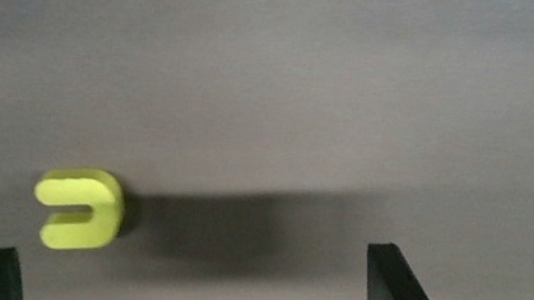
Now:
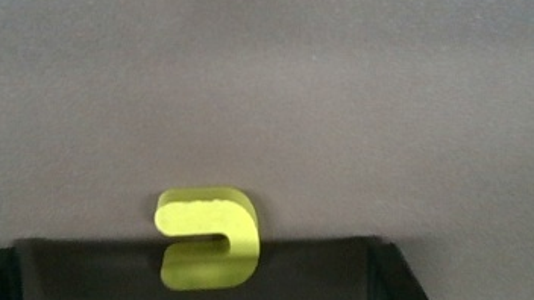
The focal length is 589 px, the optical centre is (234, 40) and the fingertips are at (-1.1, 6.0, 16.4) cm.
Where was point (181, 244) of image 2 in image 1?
[59, 212]
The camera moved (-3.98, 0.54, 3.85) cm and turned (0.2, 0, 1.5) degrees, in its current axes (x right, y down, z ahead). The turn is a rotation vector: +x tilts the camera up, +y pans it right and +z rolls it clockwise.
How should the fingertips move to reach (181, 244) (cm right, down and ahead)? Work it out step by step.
Match in image 1: (59, 212)
Lens distortion: small
Corrected for the turn = (59, 212) rotated by (-0.2, 0, -1.5) degrees = (63, 219)
Disparity in x = 63 - 181 = -118 px
Pixels from centre = 63 - 234 = -171 px
Depth = (focal length × move right - pixels from centre × move ahead) / disparity = (589 × (-3.98) - (-171) × 3.85) / (-118) = (-2344.22 - (-658.35)) / (-118) = -1685.87 / (-118) = 14.3 cm
Right of the camera = (x - centre x) × depth / focal length = (181 - 234) × 14.3 / 589 = -1.3 cm
Down from the camera = (y - centre y) × depth / focal length = (244 - 40) × 14.3 / 589 = 5.0 cm
Offset = (right, down, depth) - fingertips = (-1.3, 5.0, 14.3) - (-1.1, 6.0, 16.4) = (-0.2, -1.0, -2.1) cm
Between the fingers? maybe
